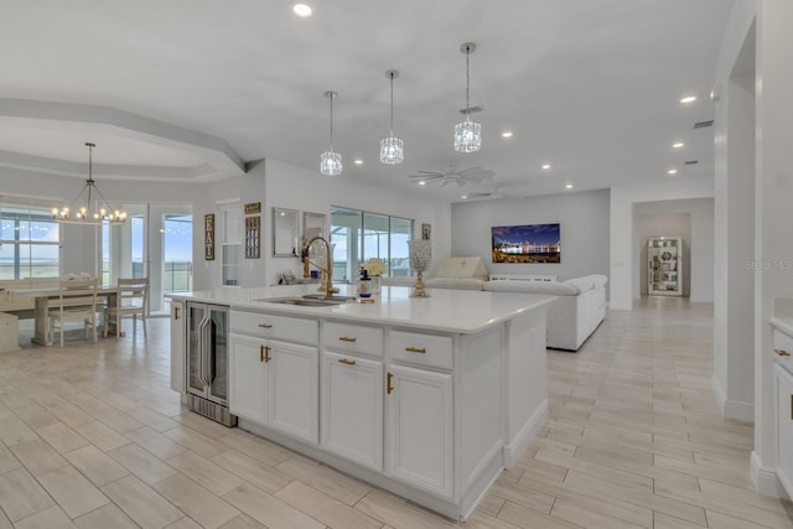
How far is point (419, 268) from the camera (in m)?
2.592
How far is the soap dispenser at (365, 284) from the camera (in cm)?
260.5
